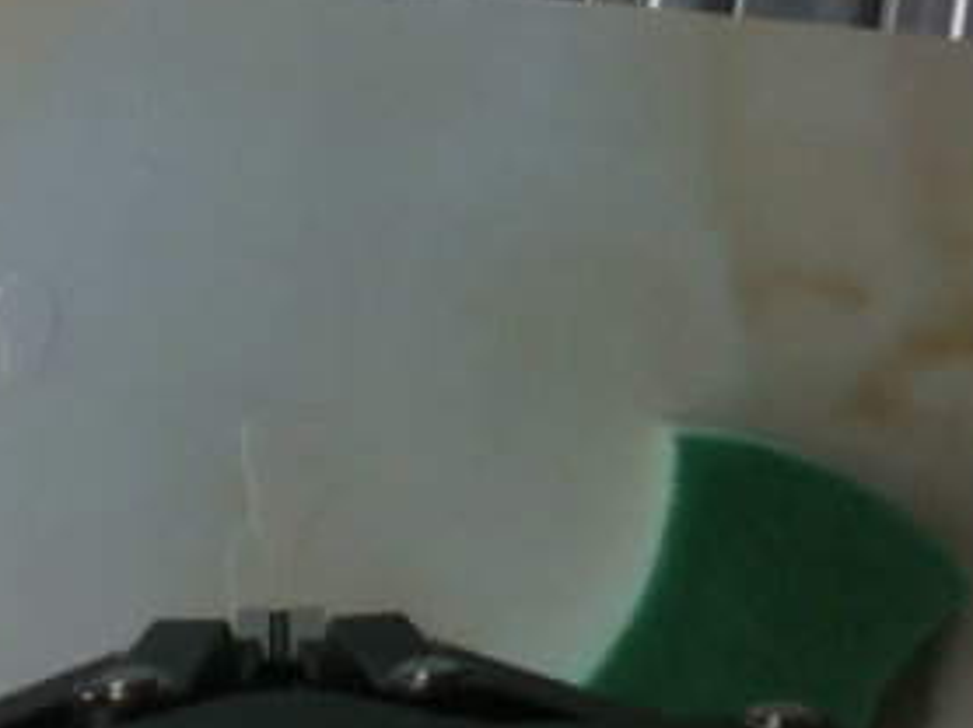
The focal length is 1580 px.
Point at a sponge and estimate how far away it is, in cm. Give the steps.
Pixel: (799, 589)
Edges: (652, 558), (914, 646)
Apparent size = √((914 - 652)² + (646 - 558)²) = 276 px
Actual size ≈ 6.6 cm
Distance from the camera = focal length × actual size / apparent size = 1580 × 6.6 / 276 = 37.8 cm
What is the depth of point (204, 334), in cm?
42.1
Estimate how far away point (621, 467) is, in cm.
41.8
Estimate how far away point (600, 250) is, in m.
0.421
